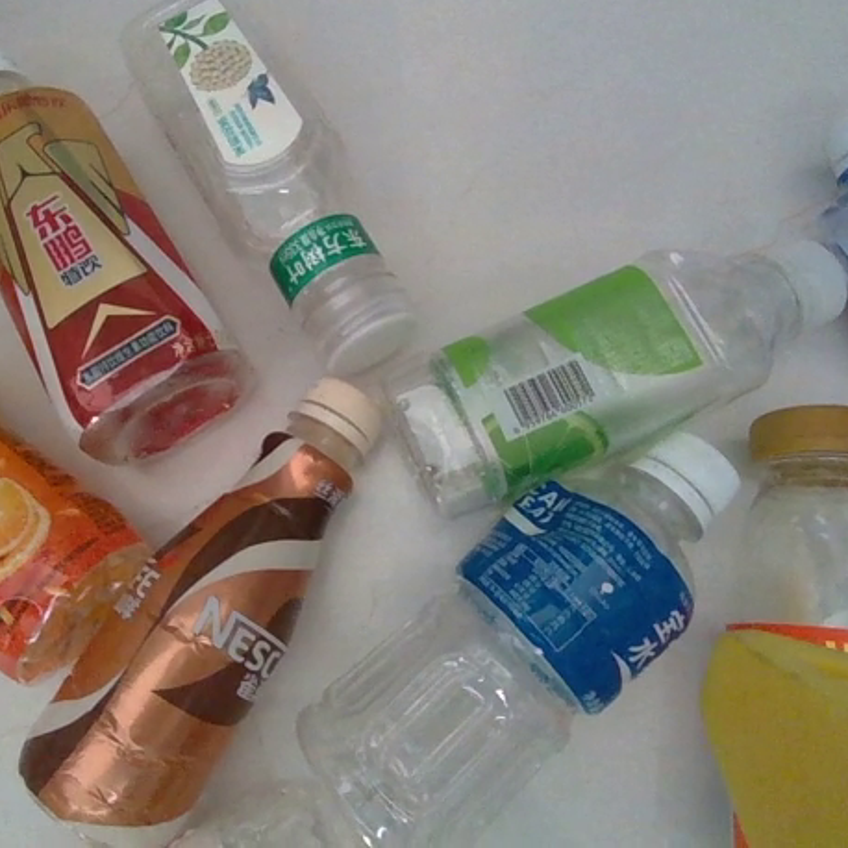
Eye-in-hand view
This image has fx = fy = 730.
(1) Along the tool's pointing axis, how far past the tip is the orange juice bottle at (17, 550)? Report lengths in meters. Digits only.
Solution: 0.115
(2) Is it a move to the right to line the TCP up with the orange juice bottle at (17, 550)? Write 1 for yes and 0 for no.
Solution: 0
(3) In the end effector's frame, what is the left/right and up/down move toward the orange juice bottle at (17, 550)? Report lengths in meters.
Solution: 0.103 to the left; 0.073 down
